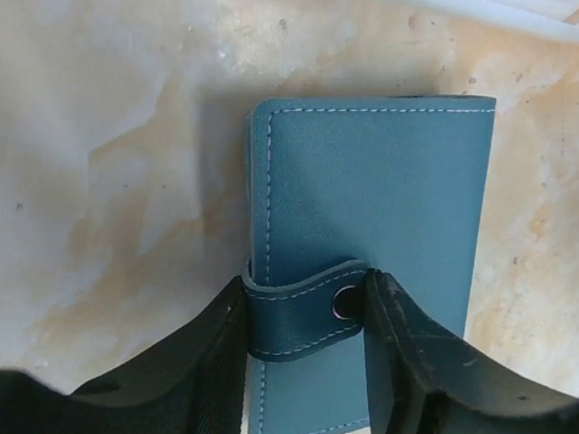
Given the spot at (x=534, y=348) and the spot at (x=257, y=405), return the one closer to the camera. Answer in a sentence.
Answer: The closer one is the spot at (x=257, y=405).
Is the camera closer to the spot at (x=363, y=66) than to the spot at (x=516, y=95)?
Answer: Yes
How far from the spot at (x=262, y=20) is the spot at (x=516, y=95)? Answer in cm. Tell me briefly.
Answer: Somewhere around 9.9 centimetres.
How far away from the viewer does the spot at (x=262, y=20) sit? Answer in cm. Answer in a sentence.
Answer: The depth is 13.4 centimetres.
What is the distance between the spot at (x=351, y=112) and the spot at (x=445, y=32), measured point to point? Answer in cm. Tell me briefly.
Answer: Roughly 5.4 centimetres in a straight line.
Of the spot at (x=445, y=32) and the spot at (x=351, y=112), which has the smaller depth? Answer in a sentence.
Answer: It's the spot at (x=351, y=112).
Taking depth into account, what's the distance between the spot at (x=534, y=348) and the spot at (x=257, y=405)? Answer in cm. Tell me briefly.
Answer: Around 14.6 centimetres.
